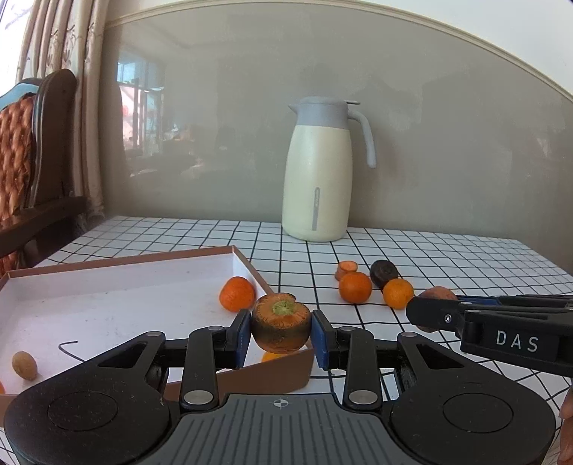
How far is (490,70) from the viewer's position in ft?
1.710

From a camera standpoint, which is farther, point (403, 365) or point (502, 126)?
point (502, 126)

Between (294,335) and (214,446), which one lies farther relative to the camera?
(294,335)

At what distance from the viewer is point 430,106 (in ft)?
1.862

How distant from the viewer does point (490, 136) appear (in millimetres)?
580

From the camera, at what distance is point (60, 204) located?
18.25 inches

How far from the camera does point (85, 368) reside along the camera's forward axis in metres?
0.058

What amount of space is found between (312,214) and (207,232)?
8.17 inches

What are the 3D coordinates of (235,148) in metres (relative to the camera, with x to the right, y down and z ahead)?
(-0.114, -0.191, 0.607)

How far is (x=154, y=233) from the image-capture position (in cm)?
51.9

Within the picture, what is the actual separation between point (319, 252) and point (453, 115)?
50.2cm

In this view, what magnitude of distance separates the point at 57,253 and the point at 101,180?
0.989 feet

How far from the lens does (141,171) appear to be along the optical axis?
24.37 inches

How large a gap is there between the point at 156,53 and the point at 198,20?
0.130m

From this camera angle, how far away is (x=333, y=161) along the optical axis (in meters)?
0.483

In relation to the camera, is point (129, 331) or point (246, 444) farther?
point (129, 331)

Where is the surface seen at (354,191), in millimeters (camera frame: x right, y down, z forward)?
(157, -97, 634)

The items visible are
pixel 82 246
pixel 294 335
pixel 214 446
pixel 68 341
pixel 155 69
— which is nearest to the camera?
pixel 214 446

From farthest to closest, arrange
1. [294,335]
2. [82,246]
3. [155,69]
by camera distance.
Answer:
[155,69] > [82,246] > [294,335]

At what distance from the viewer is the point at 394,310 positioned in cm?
31.7

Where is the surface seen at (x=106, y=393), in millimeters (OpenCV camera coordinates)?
(-45, 40, 51)

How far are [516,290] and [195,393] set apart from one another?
52.8cm

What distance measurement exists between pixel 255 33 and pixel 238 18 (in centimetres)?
6.2
